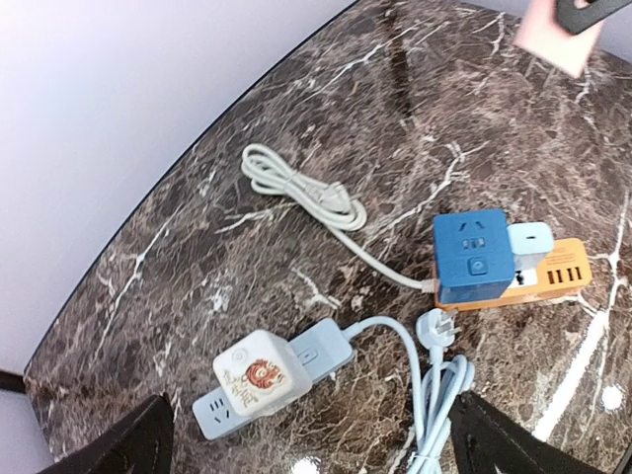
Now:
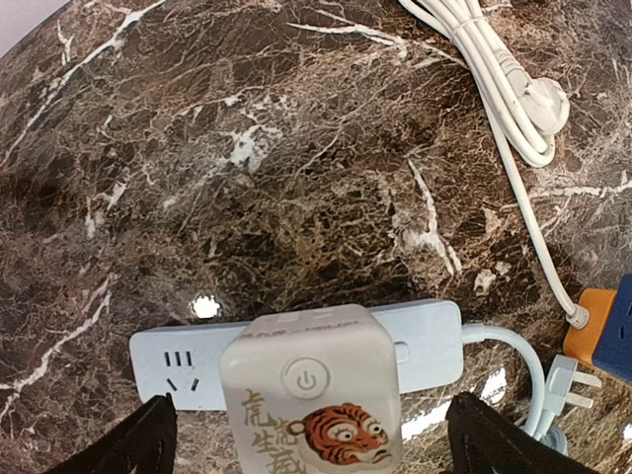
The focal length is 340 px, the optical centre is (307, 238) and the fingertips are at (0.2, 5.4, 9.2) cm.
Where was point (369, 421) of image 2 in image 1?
[268, 363]
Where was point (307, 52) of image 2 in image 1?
[228, 242]
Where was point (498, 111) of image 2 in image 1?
[316, 218]
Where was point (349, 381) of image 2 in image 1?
[254, 350]
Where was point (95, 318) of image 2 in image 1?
[175, 416]
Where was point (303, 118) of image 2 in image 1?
[238, 275]
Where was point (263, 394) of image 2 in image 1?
[228, 369]
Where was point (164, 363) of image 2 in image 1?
[211, 410]
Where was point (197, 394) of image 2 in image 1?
[230, 418]
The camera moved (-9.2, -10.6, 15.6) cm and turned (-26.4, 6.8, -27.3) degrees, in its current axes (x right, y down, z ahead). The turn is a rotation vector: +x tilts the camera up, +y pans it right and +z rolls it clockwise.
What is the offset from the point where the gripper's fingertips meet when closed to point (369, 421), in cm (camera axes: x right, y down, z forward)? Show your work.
Match in image 1: (268, 363)
Lens distortion: large, but it mostly cancels out here
Without the rotation = (268, 363) rotated by (26.4, -6.8, 27.3) degrees = (214, 167)
Shift in y = 167 - 421 = -254 px
Pixels from centre = 167 - 238 = -71 px
Depth = (focal length × move down - pixels from centre × move ahead) / shift = (340 × (-10.6) - (-71) × 15.6) / (-254) = (-3604 - (-1107.6)) / (-254) = -2496.4 / (-254) = 9.8 cm
Right of the camera ≈ 2.0 cm
Down from the camera ≈ 5.9 cm
Offset = (right, down, depth) - fingertips = (2.0, 5.9, 9.8) - (0.2, 5.4, 9.2) = (1.8, 0.5, 0.6) cm
Between the fingers? yes
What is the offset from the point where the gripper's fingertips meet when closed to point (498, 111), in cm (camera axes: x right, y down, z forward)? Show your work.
Match in image 1: (316, 218)
Lens distortion: too large to triangulate
Estimated depth ≈ 16.3 cm
Right of the camera ≈ 10.8 cm
Down from the camera ≈ -7.2 cm
Offset = (right, down, depth) - fingertips = (10.8, -7.2, 16.3) - (0.2, 5.4, 9.2) = (10.6, -12.6, 7.1) cm
Between the fingers? no
